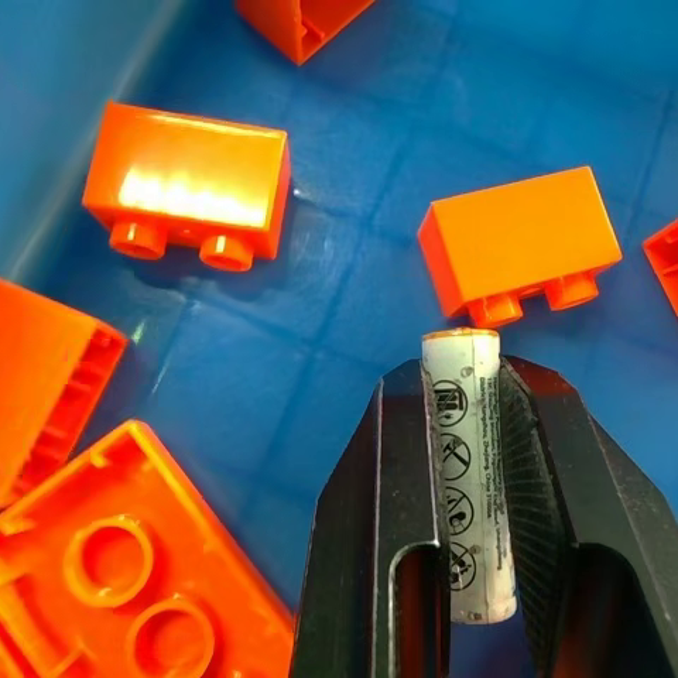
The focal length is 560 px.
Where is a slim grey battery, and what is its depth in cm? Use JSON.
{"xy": [461, 359], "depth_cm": 9.4}
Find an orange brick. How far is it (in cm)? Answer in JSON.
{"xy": [27, 363], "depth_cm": 8.6}
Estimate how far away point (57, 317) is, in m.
0.088
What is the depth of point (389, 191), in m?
0.119
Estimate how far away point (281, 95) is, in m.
0.120
